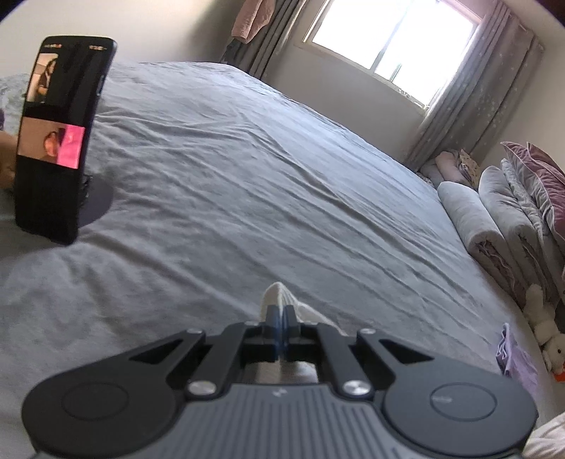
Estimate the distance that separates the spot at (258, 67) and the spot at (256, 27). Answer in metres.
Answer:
Roughly 0.42 meters in a straight line.
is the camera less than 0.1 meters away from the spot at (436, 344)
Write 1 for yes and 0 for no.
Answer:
0
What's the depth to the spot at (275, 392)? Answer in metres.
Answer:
The camera is 0.06 meters from the spot at (275, 392).
